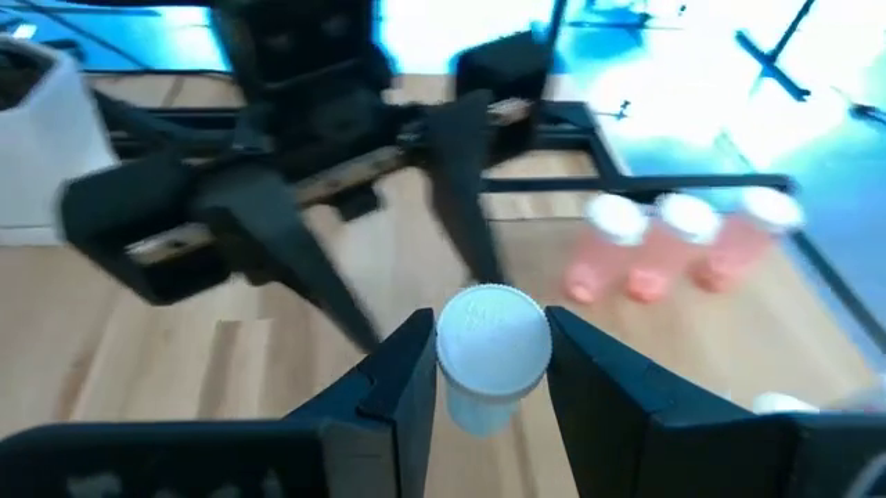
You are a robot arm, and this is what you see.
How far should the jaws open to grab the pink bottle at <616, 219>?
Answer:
1.1 in
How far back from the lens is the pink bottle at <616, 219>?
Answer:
8.2 in
